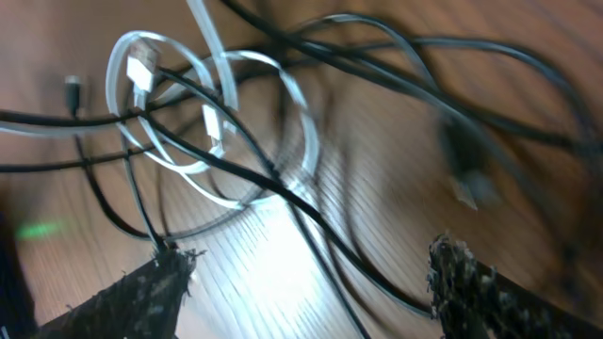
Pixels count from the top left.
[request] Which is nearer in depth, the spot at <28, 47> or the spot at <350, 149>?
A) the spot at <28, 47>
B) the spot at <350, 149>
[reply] B)
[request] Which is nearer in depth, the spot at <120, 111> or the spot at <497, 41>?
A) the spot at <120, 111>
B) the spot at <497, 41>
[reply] B)
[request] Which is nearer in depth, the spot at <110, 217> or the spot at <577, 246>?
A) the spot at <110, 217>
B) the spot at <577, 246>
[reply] B)
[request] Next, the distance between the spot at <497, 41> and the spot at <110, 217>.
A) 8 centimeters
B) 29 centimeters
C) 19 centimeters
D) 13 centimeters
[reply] B)
